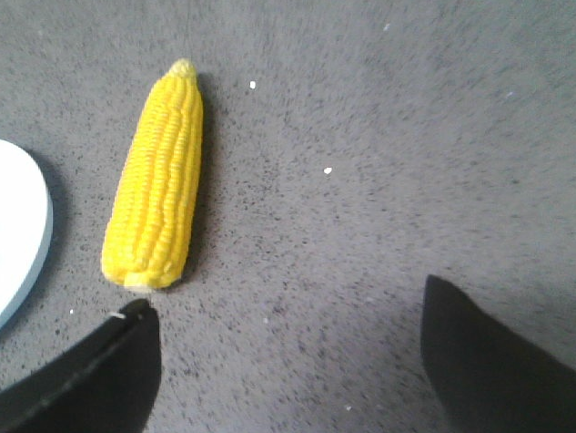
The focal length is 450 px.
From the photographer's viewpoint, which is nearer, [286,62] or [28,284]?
[28,284]

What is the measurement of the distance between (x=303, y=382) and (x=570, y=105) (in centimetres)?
24.9

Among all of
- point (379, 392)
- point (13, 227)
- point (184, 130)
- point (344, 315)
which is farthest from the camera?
point (13, 227)

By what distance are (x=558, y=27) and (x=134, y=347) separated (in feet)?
1.212

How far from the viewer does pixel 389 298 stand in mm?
266

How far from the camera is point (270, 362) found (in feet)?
0.858

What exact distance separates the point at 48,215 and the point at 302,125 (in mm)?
193

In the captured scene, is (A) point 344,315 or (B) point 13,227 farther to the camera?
(B) point 13,227

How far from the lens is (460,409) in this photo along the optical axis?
9.9 centimetres

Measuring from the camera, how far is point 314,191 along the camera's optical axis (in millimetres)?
305

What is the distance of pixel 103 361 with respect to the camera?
8.6 centimetres

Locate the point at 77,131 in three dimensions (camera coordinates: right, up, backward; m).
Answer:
(-0.173, 0.070, -0.368)

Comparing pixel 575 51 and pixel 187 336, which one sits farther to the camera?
pixel 575 51

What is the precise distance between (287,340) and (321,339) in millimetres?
20

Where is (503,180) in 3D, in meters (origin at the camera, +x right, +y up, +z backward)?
(0.136, 0.023, -0.286)

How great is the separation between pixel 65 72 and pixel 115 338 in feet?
1.257

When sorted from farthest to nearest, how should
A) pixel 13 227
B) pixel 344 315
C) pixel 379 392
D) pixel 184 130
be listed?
1. pixel 13 227
2. pixel 184 130
3. pixel 344 315
4. pixel 379 392

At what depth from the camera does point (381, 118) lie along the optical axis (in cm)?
32.2

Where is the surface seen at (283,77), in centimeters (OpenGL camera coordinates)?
(-0.4, 11.0, -35.6)

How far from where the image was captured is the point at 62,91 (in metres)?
0.392

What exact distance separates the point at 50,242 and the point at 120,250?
0.330 ft

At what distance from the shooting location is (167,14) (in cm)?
41.5

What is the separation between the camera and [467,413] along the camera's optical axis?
96 millimetres
